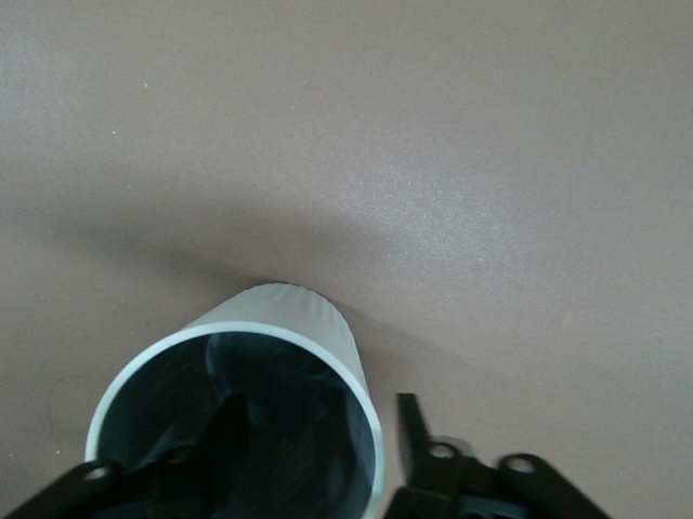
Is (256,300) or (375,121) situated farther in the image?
(375,121)

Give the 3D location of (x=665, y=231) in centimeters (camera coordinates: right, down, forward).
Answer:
(15.3, -1.4, 20.1)

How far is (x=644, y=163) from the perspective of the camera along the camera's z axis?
197 millimetres

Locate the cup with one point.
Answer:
[271, 335]

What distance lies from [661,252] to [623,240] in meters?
0.020

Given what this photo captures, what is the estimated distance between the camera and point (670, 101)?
0.637ft

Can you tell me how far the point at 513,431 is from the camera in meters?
0.208

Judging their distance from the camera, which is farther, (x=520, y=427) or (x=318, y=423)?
(x=520, y=427)

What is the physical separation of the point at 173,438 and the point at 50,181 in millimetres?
130

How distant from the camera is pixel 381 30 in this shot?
187 mm

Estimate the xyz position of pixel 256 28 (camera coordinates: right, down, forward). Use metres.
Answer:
(-0.042, -0.104, 0.185)

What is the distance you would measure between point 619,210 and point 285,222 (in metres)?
0.159

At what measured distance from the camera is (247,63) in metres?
0.187

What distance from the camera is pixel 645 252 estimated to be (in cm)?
20.1

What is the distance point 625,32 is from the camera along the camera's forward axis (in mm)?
190

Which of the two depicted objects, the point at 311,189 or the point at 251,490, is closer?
the point at 251,490

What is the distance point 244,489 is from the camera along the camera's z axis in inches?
6.13

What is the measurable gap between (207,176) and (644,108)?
206 millimetres
